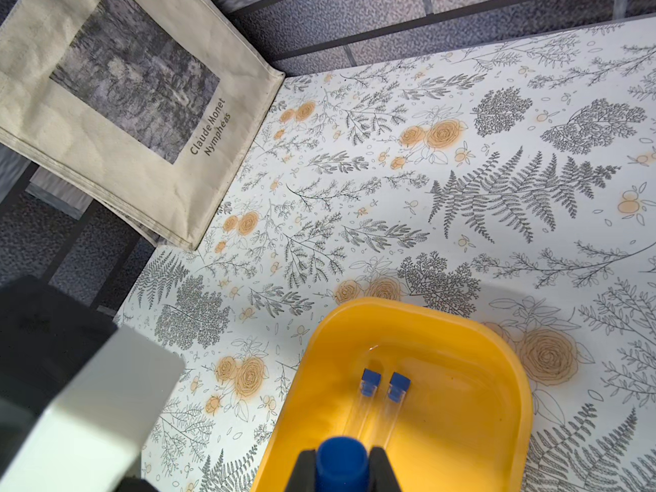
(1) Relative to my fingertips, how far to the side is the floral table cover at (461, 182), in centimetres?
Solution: 12.6 to the right
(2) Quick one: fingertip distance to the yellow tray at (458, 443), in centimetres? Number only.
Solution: 19.3
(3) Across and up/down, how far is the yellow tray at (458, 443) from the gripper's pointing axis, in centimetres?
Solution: 8.9 to the right and 13.0 down
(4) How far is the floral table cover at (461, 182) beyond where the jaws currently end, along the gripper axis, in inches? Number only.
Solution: 11.5
